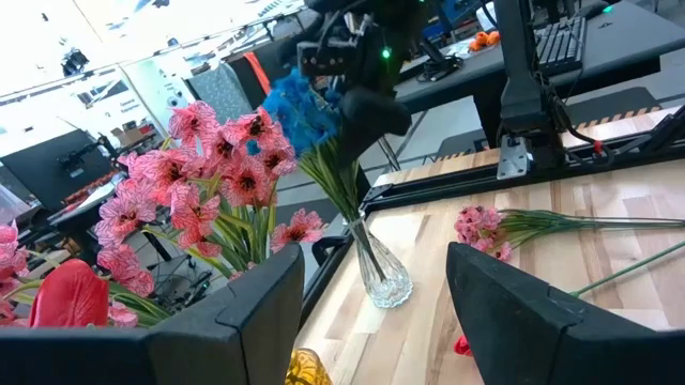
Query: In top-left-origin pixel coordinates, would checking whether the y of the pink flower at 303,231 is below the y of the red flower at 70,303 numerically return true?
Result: yes
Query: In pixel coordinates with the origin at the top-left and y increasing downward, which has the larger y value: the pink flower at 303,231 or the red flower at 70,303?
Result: the red flower
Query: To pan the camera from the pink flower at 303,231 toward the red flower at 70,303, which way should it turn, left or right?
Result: left
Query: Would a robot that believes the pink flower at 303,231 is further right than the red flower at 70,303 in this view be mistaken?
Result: no
